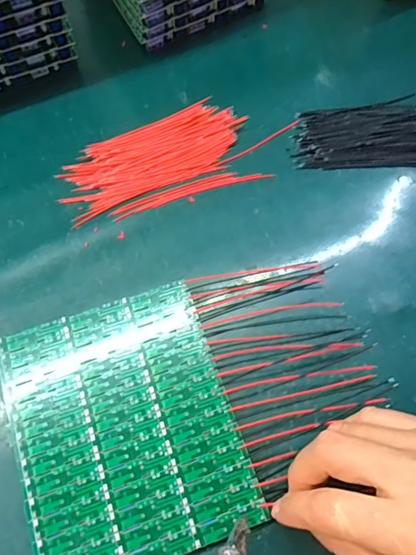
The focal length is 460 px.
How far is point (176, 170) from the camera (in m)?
0.35
